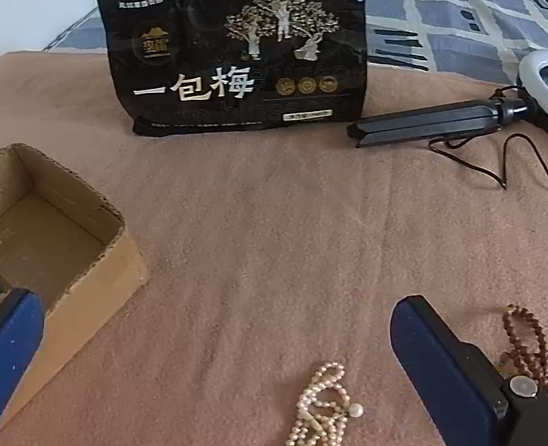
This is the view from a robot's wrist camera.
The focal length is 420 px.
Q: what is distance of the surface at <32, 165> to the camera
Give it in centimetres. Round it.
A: The depth is 31 centimetres.
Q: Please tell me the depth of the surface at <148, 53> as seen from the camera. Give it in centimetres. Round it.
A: Estimated at 34 centimetres.
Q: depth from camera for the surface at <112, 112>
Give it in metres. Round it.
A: 0.43 metres or so.
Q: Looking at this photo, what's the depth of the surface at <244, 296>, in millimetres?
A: About 289 millimetres from the camera.
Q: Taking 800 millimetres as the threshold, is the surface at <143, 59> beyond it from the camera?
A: no
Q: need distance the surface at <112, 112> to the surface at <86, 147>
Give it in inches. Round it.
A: My estimate is 2 inches.
